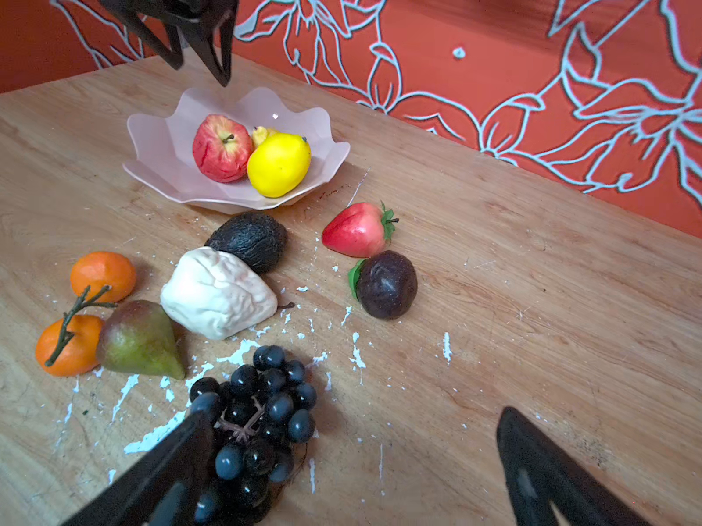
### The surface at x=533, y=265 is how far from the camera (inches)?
15.2in

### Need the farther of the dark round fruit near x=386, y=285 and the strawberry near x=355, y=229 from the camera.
The strawberry

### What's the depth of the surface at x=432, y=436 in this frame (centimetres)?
24.1cm

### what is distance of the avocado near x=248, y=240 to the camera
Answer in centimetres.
27.8cm

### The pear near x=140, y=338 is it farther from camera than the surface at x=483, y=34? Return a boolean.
False

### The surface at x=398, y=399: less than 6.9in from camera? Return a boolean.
False

